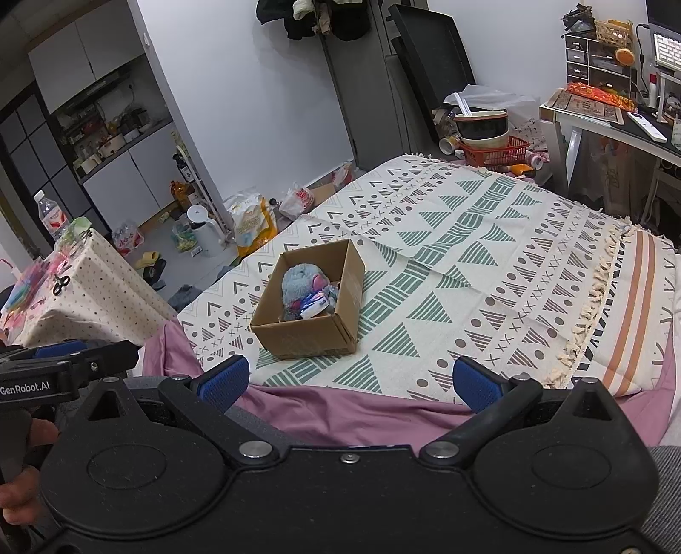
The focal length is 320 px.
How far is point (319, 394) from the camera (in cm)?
44.0
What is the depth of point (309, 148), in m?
1.740
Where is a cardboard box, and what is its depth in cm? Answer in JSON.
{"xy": [330, 333], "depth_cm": 46.5}
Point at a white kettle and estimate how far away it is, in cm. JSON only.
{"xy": [211, 239], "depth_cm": 162.9}
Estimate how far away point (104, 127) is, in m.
1.941
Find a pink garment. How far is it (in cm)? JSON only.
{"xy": [322, 416], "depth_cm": 42.8}
